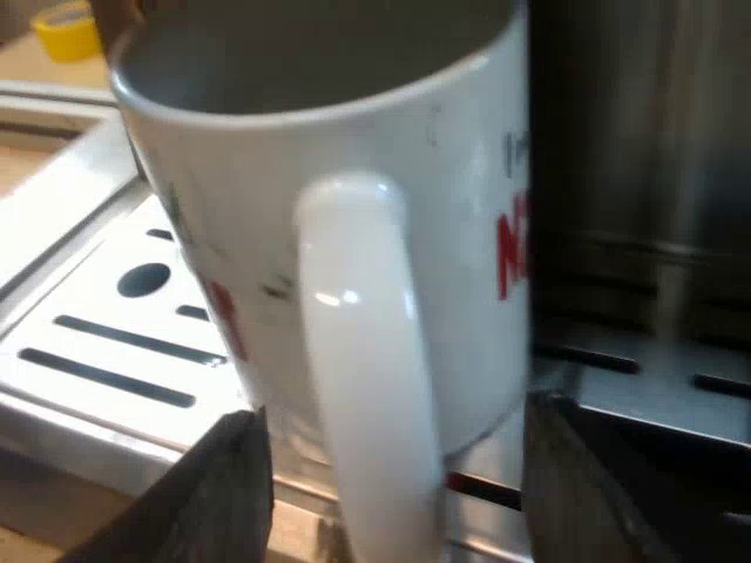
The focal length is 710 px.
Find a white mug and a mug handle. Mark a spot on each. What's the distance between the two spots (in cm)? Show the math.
White mug: pixel (332, 147), depth ≈ 11.8 cm
Mug handle: pixel (364, 334), depth ≈ 10.6 cm
Offset in the image plane ≈ 3.1 cm
Depth offset = 11.8 − 10.6 = 1.2 cm
Distance = √(offset in the image plane² + depth offset²) = √(3.1² + 1.2²) = 3.3 cm
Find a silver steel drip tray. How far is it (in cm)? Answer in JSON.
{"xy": [115, 378], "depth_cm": 21.4}
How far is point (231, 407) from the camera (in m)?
0.199
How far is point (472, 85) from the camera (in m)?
0.122
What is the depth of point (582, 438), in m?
0.100
